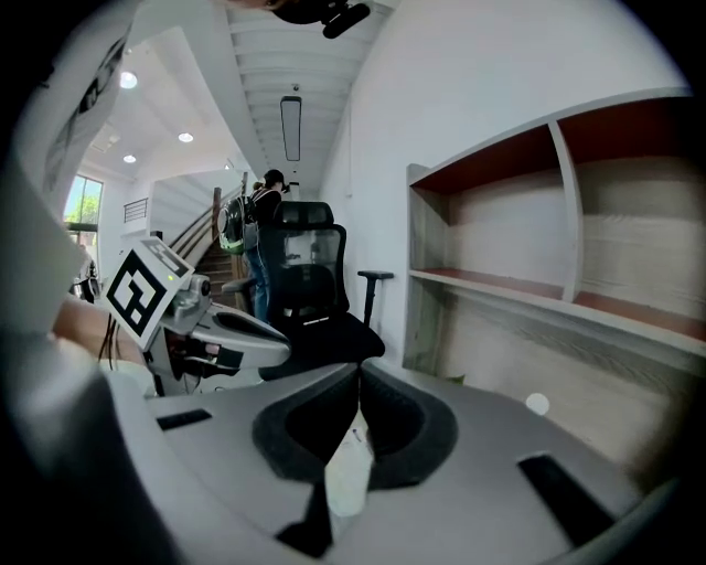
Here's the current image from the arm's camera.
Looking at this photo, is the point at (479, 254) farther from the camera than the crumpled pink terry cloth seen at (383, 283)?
I can't spot any crumpled pink terry cloth.

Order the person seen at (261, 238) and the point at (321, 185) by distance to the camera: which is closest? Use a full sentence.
In the depth comparison of the person seen at (261, 238) and the point at (321, 185), the closer one is the person seen at (261, 238).

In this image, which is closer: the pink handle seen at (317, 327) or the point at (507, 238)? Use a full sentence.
No pink handle in view, so I can't say.

